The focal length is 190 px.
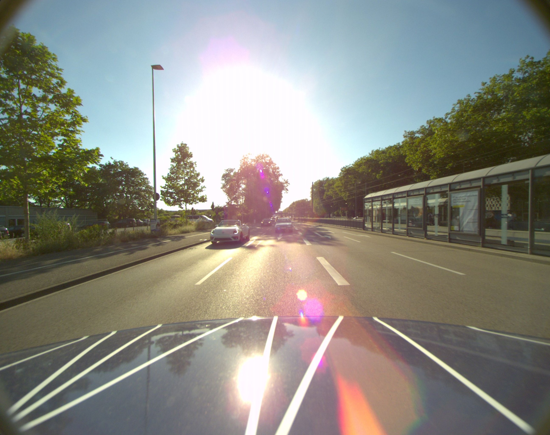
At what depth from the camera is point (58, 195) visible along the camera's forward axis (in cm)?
782

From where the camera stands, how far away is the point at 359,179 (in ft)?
170

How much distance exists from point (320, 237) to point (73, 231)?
45.5 feet

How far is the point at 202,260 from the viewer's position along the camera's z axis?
774cm

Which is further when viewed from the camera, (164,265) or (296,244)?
(296,244)

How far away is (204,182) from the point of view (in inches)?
815

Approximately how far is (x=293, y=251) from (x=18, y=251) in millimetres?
10365

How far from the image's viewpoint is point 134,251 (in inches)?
357

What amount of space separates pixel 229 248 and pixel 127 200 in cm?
4488

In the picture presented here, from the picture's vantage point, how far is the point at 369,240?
12142 millimetres

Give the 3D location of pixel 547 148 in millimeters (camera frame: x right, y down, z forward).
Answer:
(32103, -8394, 22882)

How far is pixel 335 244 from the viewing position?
11141 millimetres

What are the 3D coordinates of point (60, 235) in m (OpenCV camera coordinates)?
(-9.76, 0.71, 8.73)

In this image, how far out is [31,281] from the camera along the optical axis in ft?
16.1

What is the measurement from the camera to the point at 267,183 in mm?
44904

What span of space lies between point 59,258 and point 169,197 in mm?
11983

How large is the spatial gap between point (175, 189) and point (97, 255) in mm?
11917

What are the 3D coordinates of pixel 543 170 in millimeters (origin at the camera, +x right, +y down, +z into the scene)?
(7936, -1439, 5720)

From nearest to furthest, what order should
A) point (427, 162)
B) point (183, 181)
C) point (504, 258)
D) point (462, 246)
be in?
point (504, 258) → point (462, 246) → point (183, 181) → point (427, 162)

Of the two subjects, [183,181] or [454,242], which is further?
[183,181]

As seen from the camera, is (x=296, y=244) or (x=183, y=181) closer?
(x=296, y=244)

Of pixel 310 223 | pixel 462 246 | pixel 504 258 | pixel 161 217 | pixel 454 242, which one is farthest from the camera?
pixel 161 217

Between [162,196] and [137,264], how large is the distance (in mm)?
13468
